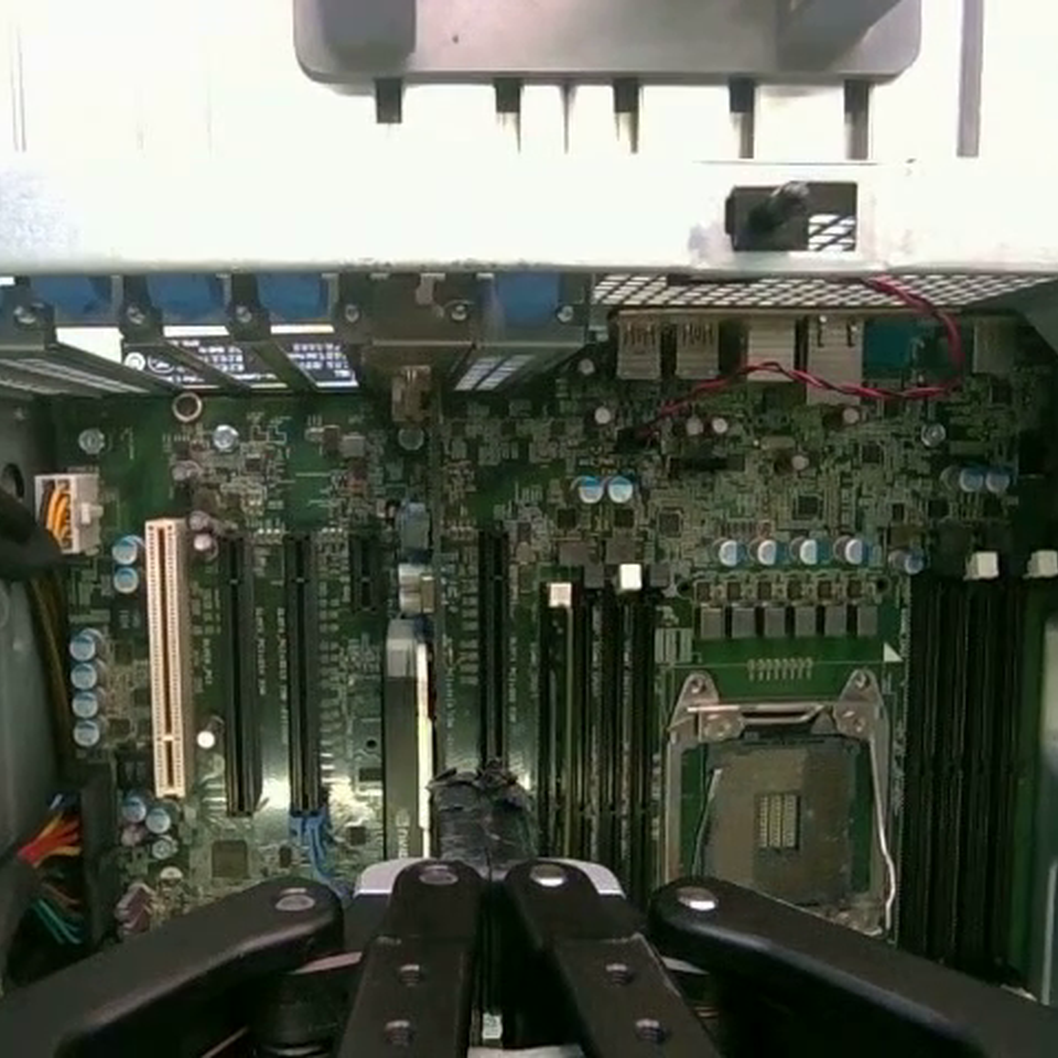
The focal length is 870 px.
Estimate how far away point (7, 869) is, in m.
0.23
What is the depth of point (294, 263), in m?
0.13
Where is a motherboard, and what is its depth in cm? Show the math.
Position in the image: (640, 605)
Edges: (74, 672), (911, 628)
Apparent span = sqrt((911 - 74)**2 + (672 - 628)**2) = 838 px
Actual span ~ 27.2 cm
Depth = focal length * actual span / apparent span = 870 * 27.2 / 838 = 28.2 cm
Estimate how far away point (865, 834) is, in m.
0.29
